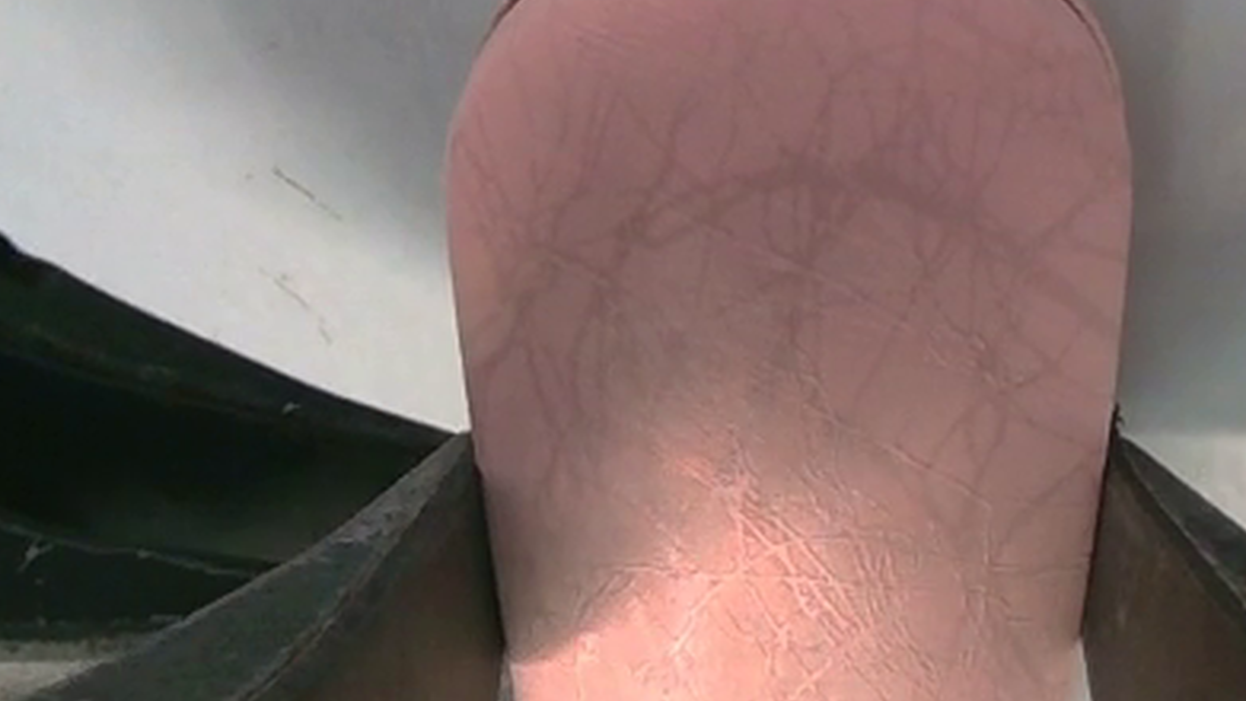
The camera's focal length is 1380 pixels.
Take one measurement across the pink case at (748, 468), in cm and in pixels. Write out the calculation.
Real size: about 5.8 cm
Edge pixels: (482, 468), (1101, 468)
Size in the image = 1101 - 482 = 619 px
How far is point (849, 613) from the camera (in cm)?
13.2
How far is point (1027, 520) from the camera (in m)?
0.129
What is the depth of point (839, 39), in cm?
10.7
